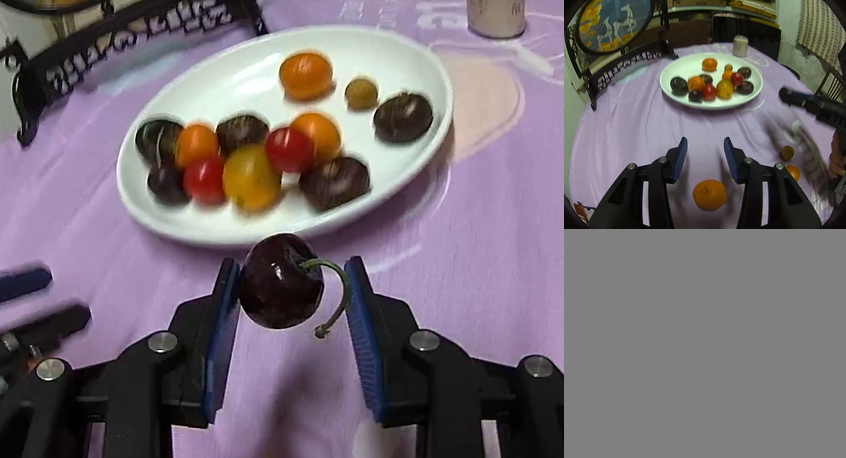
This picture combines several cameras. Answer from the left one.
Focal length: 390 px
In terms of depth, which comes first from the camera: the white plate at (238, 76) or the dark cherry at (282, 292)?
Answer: The dark cherry.
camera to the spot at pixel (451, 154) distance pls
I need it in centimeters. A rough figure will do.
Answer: 23 cm.
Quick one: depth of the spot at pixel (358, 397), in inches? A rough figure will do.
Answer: 6 in.
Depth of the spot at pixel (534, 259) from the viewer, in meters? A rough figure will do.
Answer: 0.17 m.
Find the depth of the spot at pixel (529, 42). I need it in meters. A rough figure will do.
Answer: 0.29 m.
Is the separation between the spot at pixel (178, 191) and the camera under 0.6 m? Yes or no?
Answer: Yes.
